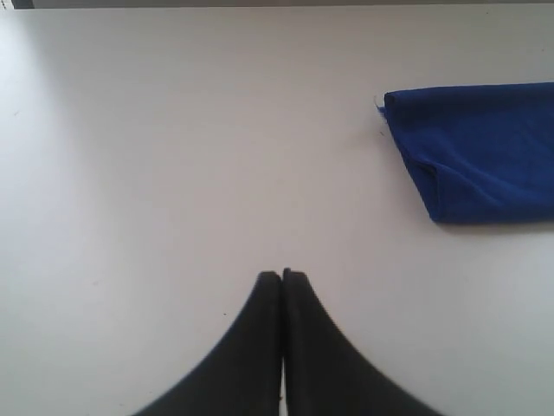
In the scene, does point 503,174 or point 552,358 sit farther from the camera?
point 503,174

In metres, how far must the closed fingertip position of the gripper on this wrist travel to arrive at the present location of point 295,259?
0.176

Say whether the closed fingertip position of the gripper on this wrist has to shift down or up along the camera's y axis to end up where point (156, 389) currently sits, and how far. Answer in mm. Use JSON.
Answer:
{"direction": "down", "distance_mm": 75}

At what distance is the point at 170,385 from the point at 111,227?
134 millimetres

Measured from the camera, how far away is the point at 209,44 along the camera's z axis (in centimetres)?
57.7

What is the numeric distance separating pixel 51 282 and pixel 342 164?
241mm

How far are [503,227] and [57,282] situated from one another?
31.5cm

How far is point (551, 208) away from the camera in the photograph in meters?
0.317

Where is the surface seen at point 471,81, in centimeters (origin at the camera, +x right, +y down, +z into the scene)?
(22.4, -12.3, 49.1)

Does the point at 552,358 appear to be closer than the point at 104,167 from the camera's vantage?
Yes

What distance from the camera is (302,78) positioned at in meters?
0.501

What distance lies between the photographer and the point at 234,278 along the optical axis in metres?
0.282

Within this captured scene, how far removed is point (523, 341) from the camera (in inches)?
9.76

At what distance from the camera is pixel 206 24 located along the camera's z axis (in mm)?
632

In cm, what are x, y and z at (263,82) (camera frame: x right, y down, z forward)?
(-1.4, -12.2, 49.3)

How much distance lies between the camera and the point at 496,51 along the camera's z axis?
0.553 metres

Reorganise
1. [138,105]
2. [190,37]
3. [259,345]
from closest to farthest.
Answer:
[259,345], [138,105], [190,37]

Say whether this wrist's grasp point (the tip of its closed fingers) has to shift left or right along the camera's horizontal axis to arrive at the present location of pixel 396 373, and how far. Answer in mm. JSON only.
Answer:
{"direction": "right", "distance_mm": 65}

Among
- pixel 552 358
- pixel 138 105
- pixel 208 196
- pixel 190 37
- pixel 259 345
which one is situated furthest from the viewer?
pixel 190 37

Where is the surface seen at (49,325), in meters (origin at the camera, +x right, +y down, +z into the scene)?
(-0.135, 0.082, 0.258)

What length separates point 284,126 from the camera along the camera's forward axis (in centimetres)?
42.3

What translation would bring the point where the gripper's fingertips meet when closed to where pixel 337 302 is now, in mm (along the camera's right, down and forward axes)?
(37, 40, 149)

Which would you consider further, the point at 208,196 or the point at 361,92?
the point at 361,92

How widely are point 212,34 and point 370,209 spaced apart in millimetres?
396

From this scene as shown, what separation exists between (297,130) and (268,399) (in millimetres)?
366

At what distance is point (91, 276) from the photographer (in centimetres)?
28.5

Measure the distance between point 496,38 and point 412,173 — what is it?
34.9cm
